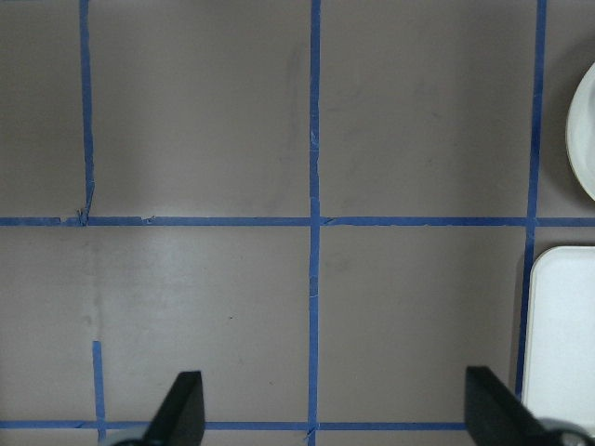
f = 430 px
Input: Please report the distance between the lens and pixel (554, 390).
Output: 493 millimeters
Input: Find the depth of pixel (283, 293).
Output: 483 millimeters
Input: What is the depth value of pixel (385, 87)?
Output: 457 millimeters
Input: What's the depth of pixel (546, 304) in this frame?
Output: 481 millimeters
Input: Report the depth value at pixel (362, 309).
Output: 485 millimeters
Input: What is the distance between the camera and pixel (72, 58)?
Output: 454 millimeters
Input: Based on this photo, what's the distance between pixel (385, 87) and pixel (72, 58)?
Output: 332 millimeters
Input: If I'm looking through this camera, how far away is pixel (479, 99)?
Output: 459 millimeters
